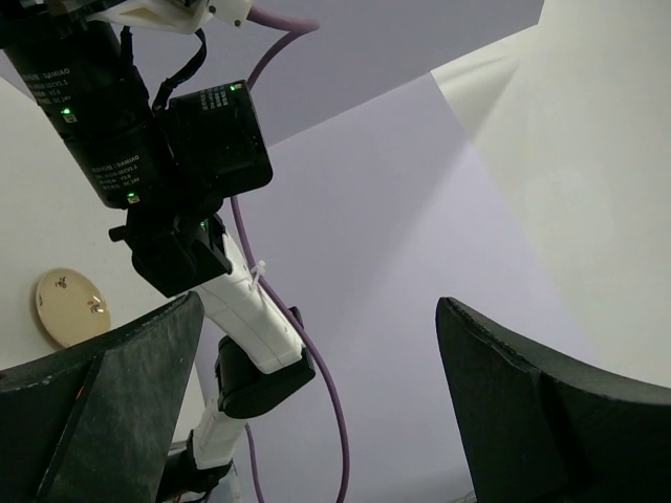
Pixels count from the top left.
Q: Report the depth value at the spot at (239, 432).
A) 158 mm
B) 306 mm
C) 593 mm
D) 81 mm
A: C
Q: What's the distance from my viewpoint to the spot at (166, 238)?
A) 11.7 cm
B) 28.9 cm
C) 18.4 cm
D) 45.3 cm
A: B
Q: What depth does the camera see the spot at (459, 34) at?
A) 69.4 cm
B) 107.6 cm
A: B
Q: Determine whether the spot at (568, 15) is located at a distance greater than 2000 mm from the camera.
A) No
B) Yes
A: A
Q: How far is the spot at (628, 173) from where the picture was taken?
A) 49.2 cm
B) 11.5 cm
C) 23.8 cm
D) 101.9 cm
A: D
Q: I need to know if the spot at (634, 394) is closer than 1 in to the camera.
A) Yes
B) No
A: B
